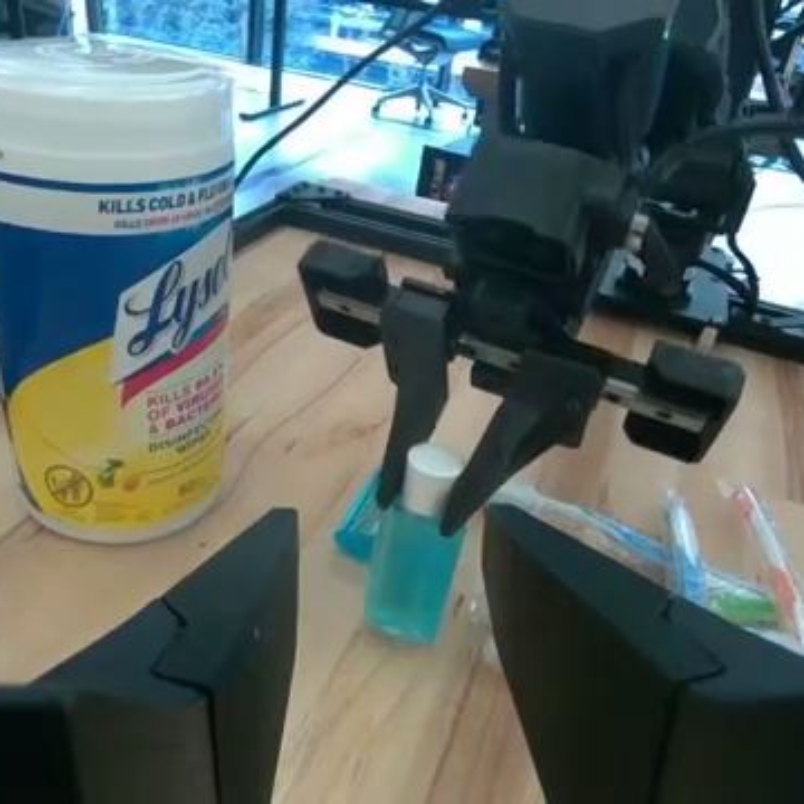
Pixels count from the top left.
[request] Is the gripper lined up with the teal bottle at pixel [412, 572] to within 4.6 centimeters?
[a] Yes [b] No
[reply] [b]
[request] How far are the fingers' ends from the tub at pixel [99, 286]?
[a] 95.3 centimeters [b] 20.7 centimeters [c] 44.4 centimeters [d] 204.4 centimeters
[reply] [b]
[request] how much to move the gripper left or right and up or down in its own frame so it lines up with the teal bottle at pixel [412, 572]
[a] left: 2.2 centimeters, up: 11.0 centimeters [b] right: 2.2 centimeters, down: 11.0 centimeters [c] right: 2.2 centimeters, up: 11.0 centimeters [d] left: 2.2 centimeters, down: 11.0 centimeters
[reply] [b]
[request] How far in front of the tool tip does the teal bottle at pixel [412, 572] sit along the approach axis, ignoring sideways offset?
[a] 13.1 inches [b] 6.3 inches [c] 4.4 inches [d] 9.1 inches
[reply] [b]
